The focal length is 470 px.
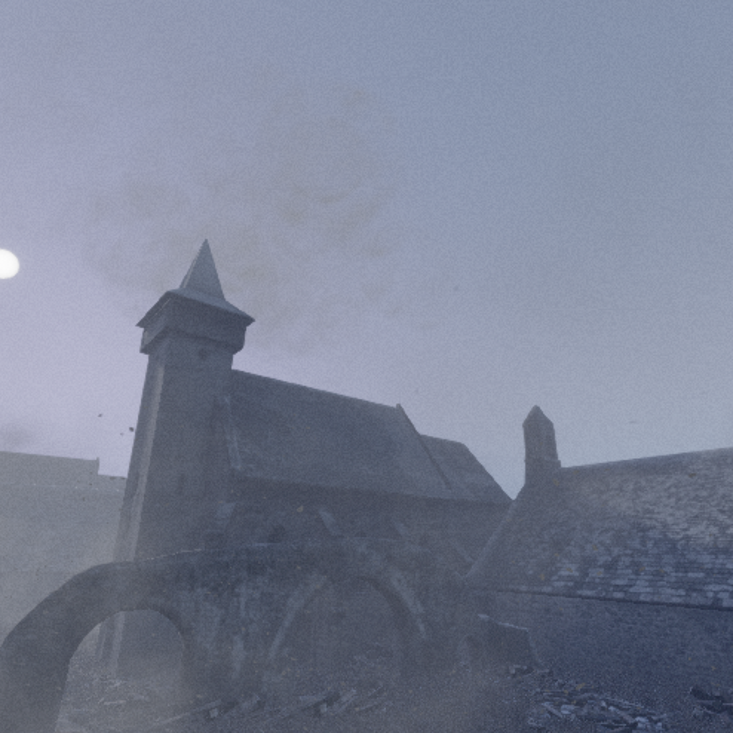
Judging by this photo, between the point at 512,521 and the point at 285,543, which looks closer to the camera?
the point at 285,543

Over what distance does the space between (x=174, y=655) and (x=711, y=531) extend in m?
21.3

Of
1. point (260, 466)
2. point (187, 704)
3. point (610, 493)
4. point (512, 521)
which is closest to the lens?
point (187, 704)

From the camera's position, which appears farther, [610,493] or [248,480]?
[610,493]

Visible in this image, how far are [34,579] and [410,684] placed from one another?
2860 cm

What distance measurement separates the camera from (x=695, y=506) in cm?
1989

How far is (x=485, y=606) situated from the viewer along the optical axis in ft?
73.2

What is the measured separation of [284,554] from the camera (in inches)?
598

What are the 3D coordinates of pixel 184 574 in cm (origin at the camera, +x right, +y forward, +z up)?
(-515, 1337, -597)

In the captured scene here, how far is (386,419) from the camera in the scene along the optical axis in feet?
97.7

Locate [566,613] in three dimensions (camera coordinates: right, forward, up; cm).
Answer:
(836, 1958, -1044)

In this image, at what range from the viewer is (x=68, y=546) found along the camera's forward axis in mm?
34618

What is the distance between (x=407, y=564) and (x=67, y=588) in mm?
10902

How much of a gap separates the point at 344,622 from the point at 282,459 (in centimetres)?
716

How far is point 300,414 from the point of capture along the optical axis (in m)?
25.0

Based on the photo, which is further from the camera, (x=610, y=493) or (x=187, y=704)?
(x=610, y=493)

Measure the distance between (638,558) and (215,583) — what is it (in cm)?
1651

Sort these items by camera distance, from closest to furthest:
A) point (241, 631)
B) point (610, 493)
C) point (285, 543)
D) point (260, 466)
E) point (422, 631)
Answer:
point (241, 631) < point (285, 543) < point (422, 631) < point (260, 466) < point (610, 493)

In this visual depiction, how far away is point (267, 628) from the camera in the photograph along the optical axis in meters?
14.2

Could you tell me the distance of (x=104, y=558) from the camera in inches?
1381

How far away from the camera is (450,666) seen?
57.1ft

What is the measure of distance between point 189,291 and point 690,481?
2510cm

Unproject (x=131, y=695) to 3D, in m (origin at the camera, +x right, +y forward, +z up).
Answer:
(-7.15, 14.26, -10.05)
